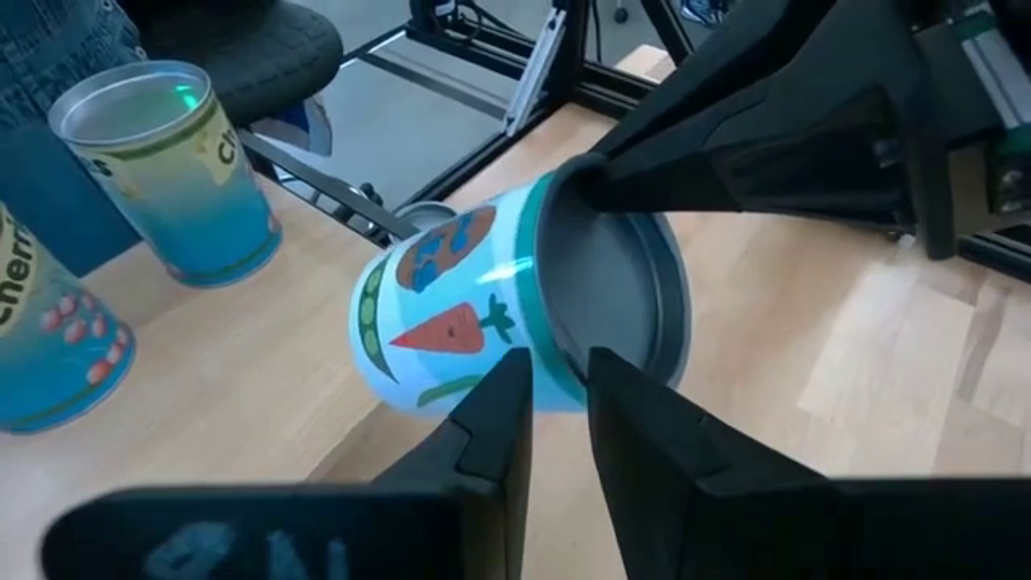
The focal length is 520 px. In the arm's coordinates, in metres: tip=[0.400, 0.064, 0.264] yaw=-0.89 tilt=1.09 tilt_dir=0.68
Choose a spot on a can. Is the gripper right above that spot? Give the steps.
Can: pixel (137, 120)
Where the gripper would land: (563, 375)
Gap right in the image ≈ -0.186 m
Gap up in the image ≈ 0.157 m
Image right, in the arm's axes = (cos(yaw), sin(yaw)) = (cos(-0.89), sin(-0.89)) = (0.629, -0.777)
Image up, in the arm's axes = (-sin(yaw), cos(yaw)) = (0.777, 0.629)
Move = gap right × image right + gap up × image up = -0.186 × (0.629, -0.777) + 0.157 × (0.777, 0.629) = (0.005, 0.243) m
New position = tip + move = (0.400, 0.064) + (0.005, 0.243) = (0.405, 0.307) m
Length of the move = √(0.005² + 0.243²) = 0.243 m
Lined up (within 0.02 m)? 0.243 ≥ 0.02, so no
